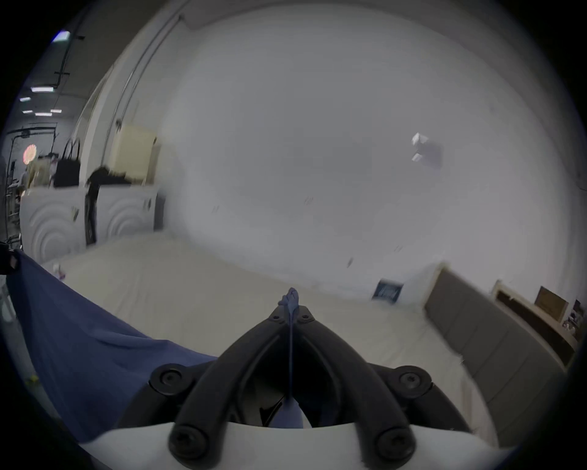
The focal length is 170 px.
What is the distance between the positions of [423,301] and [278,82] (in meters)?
1.818

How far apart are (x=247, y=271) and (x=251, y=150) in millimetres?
786

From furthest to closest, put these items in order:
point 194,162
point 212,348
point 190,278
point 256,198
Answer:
point 194,162 → point 256,198 → point 190,278 → point 212,348

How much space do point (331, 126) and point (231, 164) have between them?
0.711 metres

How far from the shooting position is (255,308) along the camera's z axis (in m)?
0.669

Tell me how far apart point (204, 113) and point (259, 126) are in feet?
1.999

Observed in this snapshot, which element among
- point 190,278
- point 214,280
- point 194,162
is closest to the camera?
point 190,278

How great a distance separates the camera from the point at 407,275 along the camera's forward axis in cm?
91.2

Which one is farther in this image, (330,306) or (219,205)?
(219,205)

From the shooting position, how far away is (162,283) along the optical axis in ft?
1.967

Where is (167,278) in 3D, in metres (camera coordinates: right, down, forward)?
(-0.582, 0.201, 0.647)

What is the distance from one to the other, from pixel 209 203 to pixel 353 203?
39.58 inches

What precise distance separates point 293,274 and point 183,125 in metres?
1.634

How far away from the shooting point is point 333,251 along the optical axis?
1009 millimetres

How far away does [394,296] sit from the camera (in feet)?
3.109

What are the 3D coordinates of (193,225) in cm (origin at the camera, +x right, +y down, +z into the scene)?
(-80.9, -7.5, 125.5)

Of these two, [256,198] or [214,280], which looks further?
[256,198]

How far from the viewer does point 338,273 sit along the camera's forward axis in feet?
3.342

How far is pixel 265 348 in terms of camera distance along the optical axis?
0.068 meters

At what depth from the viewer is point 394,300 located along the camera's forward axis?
3.116 ft

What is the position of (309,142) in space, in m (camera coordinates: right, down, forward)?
(0.096, -0.564, 0.957)

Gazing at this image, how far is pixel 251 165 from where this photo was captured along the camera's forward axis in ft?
3.500
